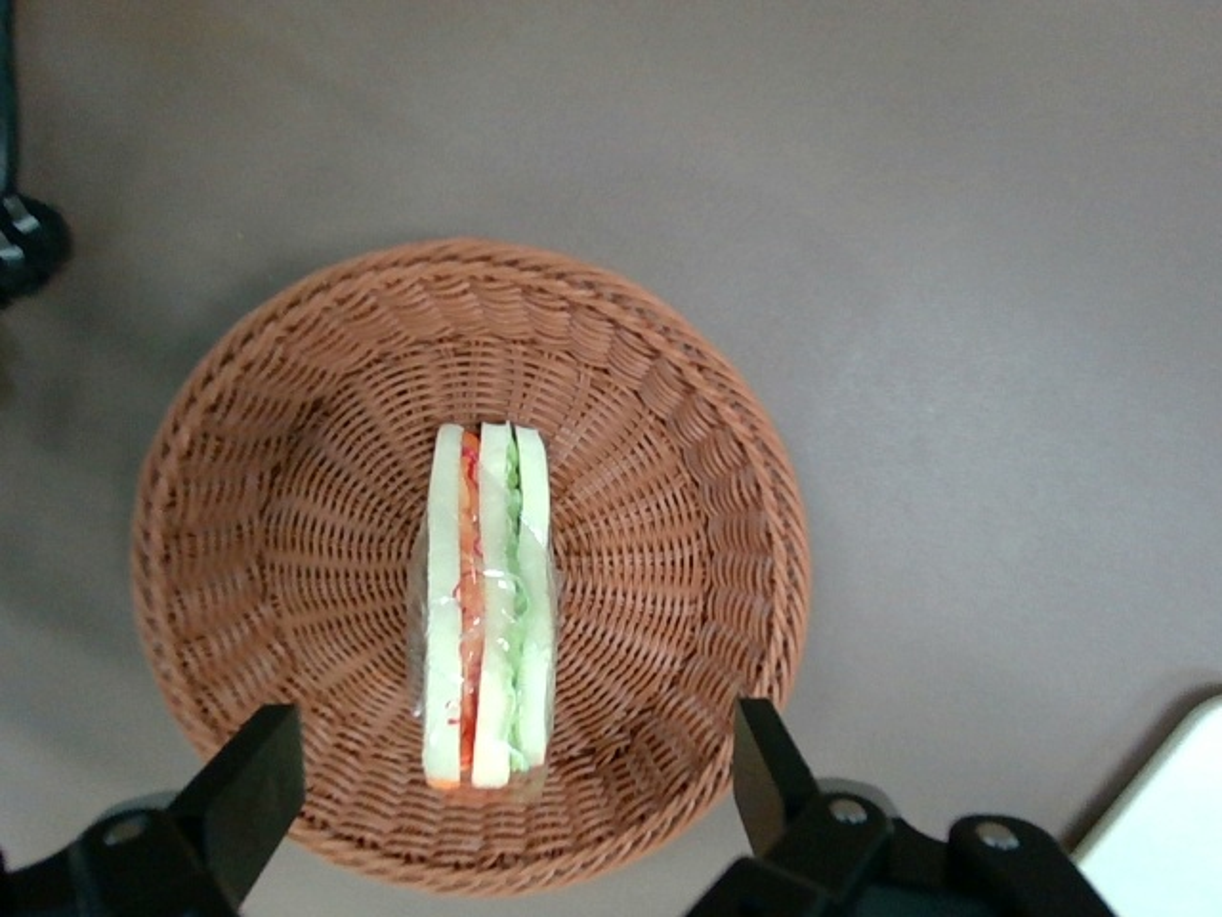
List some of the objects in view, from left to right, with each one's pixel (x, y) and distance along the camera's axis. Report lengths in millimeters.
- brown wicker basket: [279, 497], 355 mm
- wrapped sandwich: [487, 614], 277 mm

